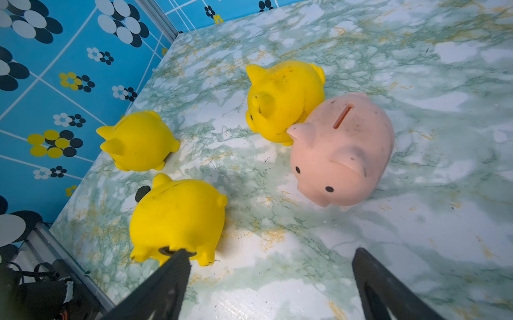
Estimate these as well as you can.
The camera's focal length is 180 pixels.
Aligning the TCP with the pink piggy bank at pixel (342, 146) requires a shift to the right.
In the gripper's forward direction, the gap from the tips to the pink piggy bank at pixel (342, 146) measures 8 cm.
